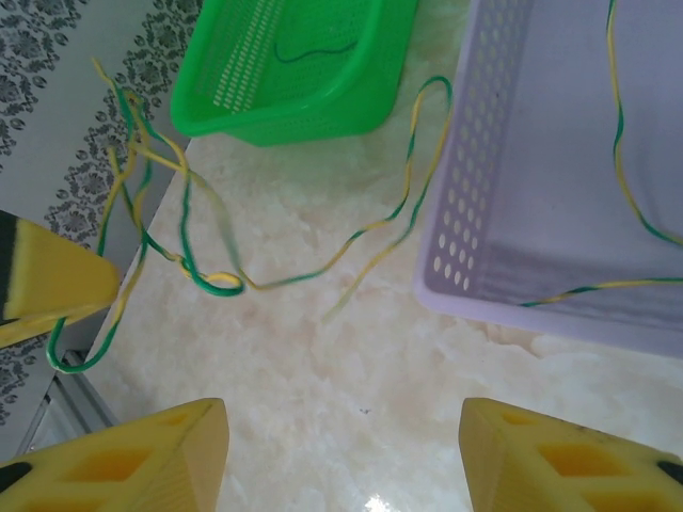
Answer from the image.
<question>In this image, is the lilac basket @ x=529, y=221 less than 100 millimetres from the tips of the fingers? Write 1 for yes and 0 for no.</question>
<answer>0</answer>
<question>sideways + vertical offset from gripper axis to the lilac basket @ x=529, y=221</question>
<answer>right: 133 millimetres, down: 31 millimetres</answer>
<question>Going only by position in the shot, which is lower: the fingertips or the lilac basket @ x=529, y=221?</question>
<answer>the fingertips</answer>
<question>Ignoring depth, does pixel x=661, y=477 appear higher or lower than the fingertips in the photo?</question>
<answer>lower</answer>
